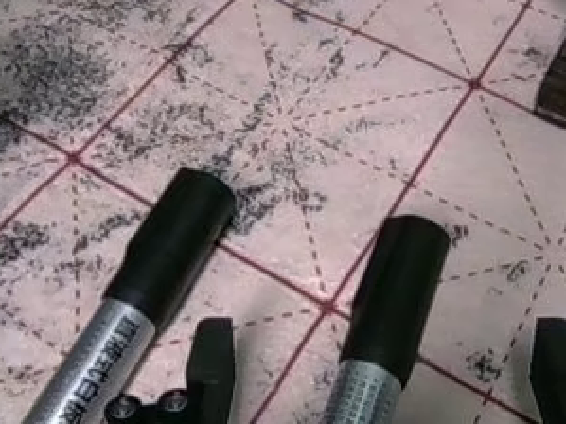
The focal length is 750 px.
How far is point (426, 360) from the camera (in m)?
0.205
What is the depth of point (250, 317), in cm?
21.3
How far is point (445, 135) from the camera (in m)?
0.256
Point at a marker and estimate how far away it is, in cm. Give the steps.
Location: (394, 300)
Opposite edges: (341, 354), (409, 376)
Apparent size = √((409 - 341)² + (376 - 354)²) = 71 px
True size ≈ 1.9 cm
Distance from the camera = focal length · true size / apparent size = 750 · 1.9 / 71 = 20.1 cm
